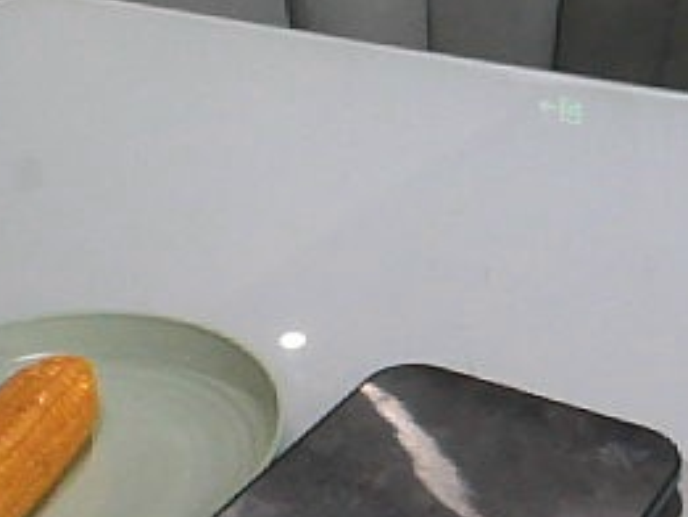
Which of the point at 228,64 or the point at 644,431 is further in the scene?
the point at 228,64

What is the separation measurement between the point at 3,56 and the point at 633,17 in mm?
543

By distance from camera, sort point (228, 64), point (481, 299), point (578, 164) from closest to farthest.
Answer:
point (481, 299), point (578, 164), point (228, 64)

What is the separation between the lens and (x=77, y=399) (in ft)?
1.763

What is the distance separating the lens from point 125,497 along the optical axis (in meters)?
0.526

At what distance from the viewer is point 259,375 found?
0.562 m

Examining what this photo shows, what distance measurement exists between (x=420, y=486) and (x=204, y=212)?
1.136ft

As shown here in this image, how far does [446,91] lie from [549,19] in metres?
0.353

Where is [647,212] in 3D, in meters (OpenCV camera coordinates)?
(0.174, -0.027, 0.738)

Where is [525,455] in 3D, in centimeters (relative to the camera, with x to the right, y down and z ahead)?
(6.8, 7.3, 47.7)

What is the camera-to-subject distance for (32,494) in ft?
1.670

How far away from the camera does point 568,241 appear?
27.99 inches

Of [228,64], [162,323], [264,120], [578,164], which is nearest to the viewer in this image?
[162,323]

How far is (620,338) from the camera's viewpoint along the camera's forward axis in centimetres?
61.8

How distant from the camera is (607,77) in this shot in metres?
1.206

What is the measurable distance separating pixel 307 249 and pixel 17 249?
0.536ft

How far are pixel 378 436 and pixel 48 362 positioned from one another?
14.7 cm

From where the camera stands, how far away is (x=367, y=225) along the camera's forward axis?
74.7 cm

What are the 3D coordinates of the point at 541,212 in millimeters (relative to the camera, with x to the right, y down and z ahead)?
(114, -27, 747)

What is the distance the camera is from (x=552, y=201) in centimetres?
76.0

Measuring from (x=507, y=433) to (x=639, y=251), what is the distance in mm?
239

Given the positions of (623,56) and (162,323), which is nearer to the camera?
(162,323)

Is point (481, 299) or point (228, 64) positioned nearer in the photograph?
point (481, 299)
